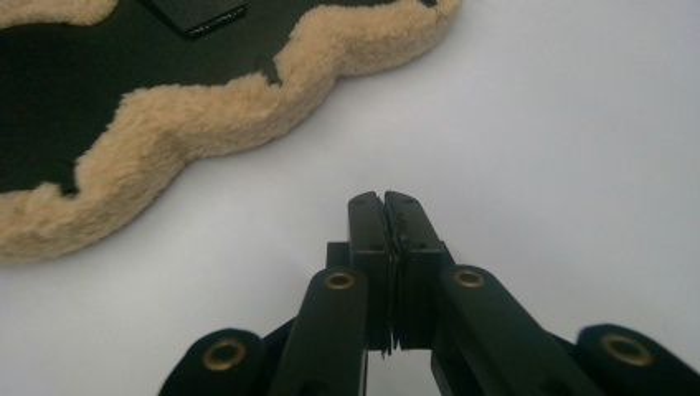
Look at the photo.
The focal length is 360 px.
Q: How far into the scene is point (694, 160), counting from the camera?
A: 0.187 m.
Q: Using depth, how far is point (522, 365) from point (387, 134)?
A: 0.144 m.
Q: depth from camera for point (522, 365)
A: 0.049 m.
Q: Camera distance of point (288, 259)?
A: 0.155 m.
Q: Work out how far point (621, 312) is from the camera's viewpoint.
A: 0.154 m.
